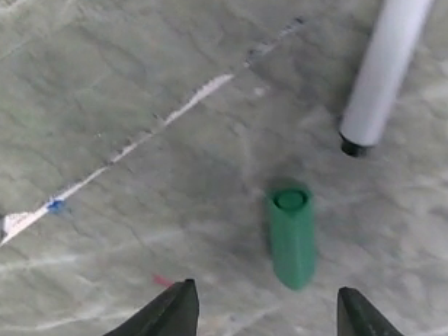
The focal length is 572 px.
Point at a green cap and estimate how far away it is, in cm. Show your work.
Position in the image: (293, 236)
Edge pixels: (266, 236), (314, 233)
Size in pixels = √((314 − 266)² + (236 − 233)²) = 48 px
True size ≈ 1.4 cm
Depth = focal length × true size ÷ size in pixels = 572 × 1.4 ÷ 48 = 16.7 cm
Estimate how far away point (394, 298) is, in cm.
19.8
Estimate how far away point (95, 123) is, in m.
0.14
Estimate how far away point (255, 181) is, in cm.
15.5
